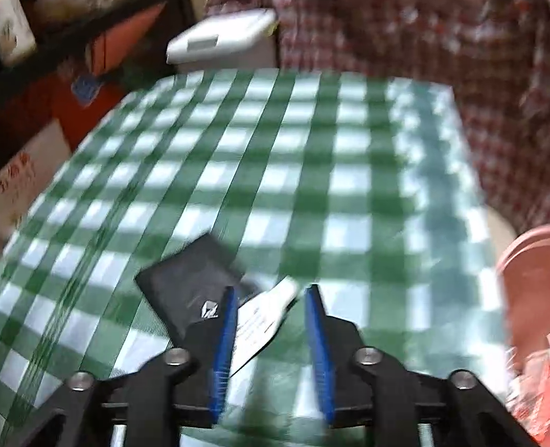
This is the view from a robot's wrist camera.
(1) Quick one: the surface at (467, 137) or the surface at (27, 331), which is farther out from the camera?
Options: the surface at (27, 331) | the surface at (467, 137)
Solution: the surface at (467, 137)
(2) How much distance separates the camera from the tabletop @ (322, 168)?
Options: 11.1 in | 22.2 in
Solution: 11.1 in
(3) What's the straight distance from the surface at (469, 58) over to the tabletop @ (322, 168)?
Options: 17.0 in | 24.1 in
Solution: 17.0 in
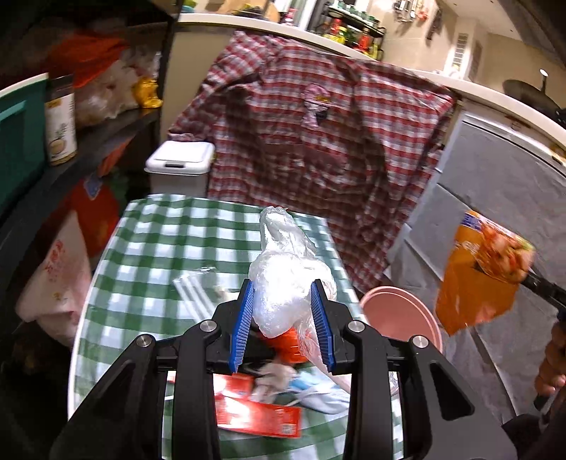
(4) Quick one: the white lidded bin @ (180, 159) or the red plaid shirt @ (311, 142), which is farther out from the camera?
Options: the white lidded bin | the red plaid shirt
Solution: the red plaid shirt
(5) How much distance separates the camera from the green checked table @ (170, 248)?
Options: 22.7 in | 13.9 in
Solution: 13.9 in
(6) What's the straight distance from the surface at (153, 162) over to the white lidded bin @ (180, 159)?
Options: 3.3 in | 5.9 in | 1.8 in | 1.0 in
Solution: 3.3 in
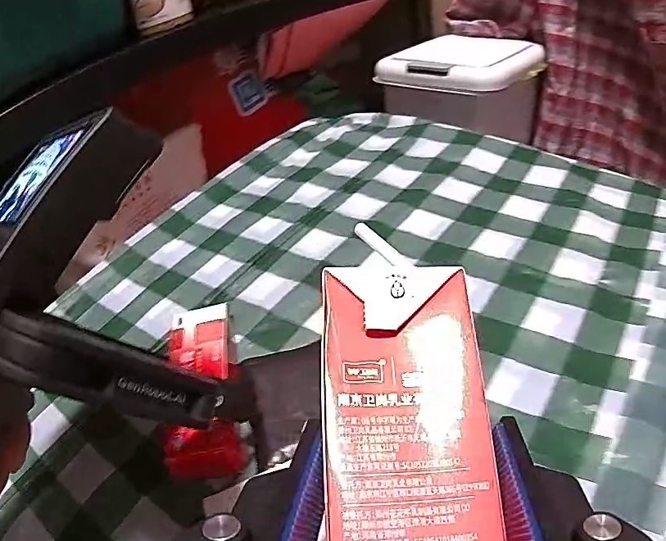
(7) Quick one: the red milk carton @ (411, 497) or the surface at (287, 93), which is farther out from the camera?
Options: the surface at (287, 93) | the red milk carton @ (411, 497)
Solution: the surface at (287, 93)
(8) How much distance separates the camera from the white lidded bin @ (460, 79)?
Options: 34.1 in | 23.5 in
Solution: 23.5 in
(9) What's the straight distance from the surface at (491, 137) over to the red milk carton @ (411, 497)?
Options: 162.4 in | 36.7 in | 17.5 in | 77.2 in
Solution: 17.5 in
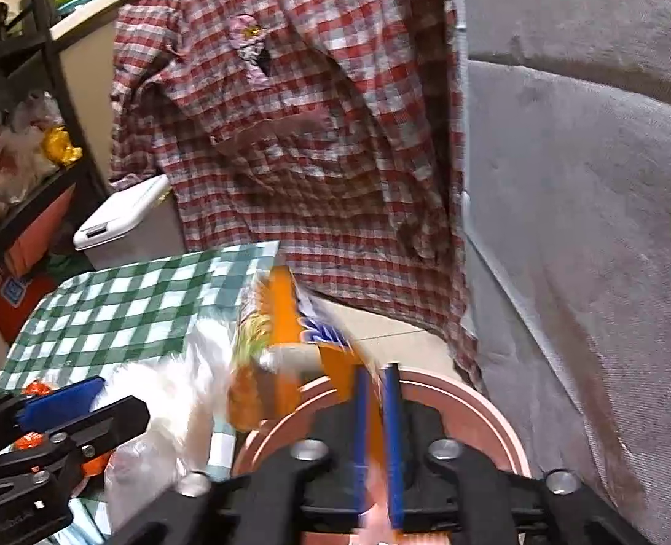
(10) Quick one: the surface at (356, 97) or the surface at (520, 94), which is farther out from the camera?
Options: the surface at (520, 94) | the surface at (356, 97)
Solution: the surface at (356, 97)
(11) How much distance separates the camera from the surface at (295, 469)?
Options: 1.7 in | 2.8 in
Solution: 2.8 in
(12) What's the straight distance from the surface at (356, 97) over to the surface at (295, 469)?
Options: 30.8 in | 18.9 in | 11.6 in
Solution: 18.9 in
